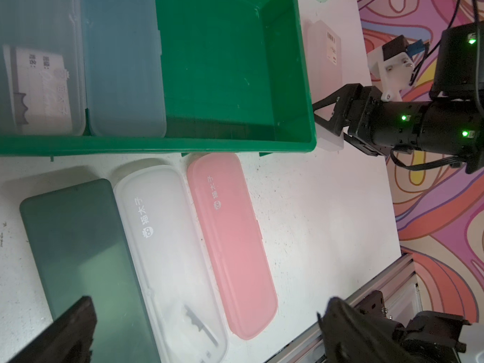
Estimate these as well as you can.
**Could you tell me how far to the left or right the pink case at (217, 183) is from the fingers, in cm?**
The lateral shift required before the jaws line up with the pink case at (217, 183) is 1.2 centimetres right.

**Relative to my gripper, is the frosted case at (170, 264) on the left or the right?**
With the gripper as reference, the frosted case at (170, 264) sits to the left.

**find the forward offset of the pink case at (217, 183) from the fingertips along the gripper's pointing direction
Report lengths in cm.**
The approach depth from the fingertips to the pink case at (217, 183) is about 18.8 centimetres.

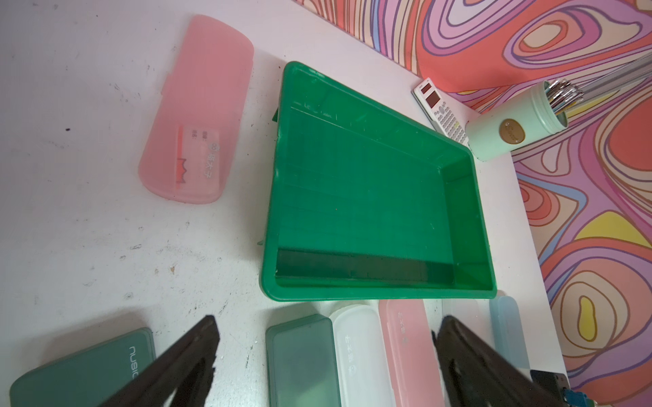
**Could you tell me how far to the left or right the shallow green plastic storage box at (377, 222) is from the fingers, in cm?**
The lateral shift required before the jaws line up with the shallow green plastic storage box at (377, 222) is 7.6 centimetres right.

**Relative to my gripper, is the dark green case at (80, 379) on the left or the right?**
With the gripper as reference, the dark green case at (80, 379) sits to the left.

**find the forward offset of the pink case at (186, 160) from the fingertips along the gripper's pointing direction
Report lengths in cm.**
The approach depth from the fingertips to the pink case at (186, 160) is about 15.4 centimetres.

